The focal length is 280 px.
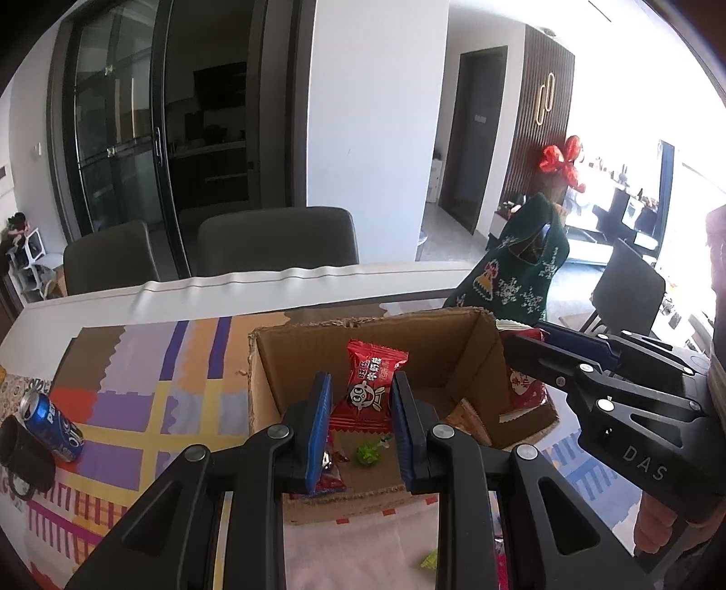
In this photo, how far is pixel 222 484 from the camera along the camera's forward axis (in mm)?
63

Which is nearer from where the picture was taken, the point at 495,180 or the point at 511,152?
the point at 511,152

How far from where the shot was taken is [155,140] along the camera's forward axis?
2.931 feet

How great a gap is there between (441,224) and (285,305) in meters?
2.730

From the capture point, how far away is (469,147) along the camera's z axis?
2740mm

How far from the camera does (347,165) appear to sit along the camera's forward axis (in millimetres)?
1150

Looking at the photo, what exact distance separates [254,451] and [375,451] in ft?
0.803

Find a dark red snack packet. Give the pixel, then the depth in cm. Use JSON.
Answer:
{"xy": [527, 386], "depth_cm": 20.2}

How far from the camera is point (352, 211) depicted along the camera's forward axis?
4.279 feet

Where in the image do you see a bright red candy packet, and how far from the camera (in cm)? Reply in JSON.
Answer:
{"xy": [370, 395], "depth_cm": 11.2}

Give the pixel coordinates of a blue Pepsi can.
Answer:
[52,425]

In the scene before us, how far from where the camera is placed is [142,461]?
23.2cm

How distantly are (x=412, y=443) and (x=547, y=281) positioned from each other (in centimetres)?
35.5

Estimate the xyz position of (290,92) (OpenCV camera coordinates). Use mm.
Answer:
(-295, -921, 901)

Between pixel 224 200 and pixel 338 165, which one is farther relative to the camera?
pixel 224 200

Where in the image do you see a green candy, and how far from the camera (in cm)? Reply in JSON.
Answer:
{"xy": [368, 454], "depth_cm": 27.0}

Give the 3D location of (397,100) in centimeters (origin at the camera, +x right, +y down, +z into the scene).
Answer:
(16.9, -92.5, 97.6)

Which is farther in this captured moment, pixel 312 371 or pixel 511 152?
pixel 511 152

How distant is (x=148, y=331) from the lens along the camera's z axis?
0.406 meters

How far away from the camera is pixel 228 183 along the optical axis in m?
2.701

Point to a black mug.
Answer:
(23, 454)

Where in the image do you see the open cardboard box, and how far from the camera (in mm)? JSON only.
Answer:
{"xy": [363, 323], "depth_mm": 246}

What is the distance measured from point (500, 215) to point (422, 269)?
2.033 m
